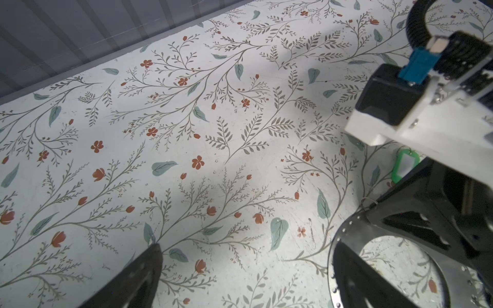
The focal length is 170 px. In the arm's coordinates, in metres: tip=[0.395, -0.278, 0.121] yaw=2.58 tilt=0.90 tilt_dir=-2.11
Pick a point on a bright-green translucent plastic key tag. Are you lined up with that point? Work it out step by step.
Bright-green translucent plastic key tag: at (405, 165)
Where the gripper would land if lowered straight down: (248, 246)
Offset right in the picture: about 0.196 m
Offset up in the picture: about 0.082 m
Picture right, in the arm's axes = (cos(yaw), sin(yaw)) = (cos(2.58), sin(2.58)) = (-0.846, 0.533)
Picture up, in the arm's axes = (-sin(yaw), cos(yaw)) = (-0.533, -0.846)
Move = offset right * picture right + offset up * picture up = 0.196 * (-0.846, 0.533) + 0.082 * (-0.533, -0.846) = (-0.210, 0.035) m
Goal = tip + move = (0.395, -0.278) + (-0.210, 0.035) = (0.185, -0.243) m
Distance to move = sqrt((-0.210)^2 + 0.035^2) = 0.213 m
Lined up (within 0.02 m)? 0.213 >= 0.02, so no
